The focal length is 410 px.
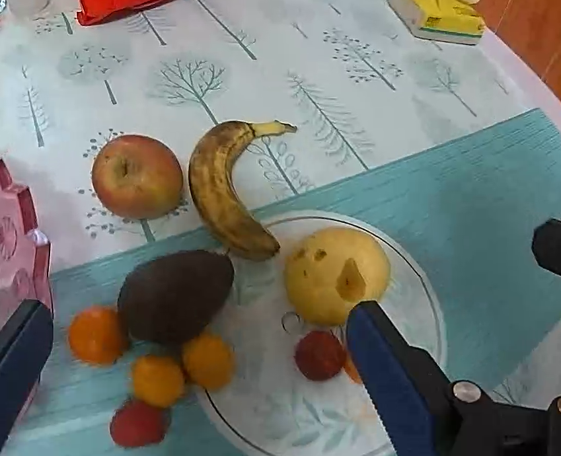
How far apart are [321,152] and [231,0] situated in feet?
0.956

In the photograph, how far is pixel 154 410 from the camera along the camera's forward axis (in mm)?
221

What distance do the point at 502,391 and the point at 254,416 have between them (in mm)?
213

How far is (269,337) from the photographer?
281 mm

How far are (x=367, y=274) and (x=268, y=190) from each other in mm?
124

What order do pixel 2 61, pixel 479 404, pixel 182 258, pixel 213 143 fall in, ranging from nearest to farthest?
pixel 479 404 → pixel 182 258 → pixel 213 143 → pixel 2 61

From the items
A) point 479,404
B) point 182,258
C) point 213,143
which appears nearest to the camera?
point 479,404

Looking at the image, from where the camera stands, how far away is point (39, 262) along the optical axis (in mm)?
203

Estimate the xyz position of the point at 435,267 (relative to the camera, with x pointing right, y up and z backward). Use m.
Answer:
(0.138, -0.036, -0.339)

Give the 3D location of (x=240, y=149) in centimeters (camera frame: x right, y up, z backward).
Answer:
(-3.4, 6.6, -34.1)

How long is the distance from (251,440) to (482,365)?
19.8cm

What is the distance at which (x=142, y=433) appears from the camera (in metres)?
0.209

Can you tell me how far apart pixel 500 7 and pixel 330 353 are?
2138mm

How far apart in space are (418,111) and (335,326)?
283 millimetres

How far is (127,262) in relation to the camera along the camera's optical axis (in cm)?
28.6

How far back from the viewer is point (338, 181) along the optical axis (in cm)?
36.5

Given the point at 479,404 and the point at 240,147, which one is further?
the point at 240,147

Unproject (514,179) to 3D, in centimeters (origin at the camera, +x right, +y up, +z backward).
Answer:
(28.1, 5.0, -42.2)

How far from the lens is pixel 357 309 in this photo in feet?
0.377

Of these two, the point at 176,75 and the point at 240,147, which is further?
the point at 176,75

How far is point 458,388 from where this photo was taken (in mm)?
80

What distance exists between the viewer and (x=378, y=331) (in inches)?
4.04

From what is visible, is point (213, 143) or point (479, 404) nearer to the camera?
point (479, 404)
